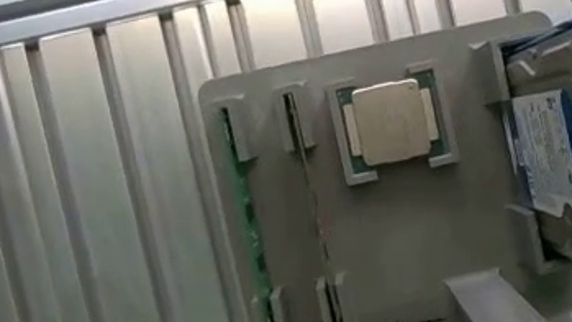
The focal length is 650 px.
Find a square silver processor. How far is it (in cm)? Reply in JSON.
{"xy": [392, 125], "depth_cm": 35.8}
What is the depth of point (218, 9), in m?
0.38
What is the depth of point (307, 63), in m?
0.37
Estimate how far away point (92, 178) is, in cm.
37.5
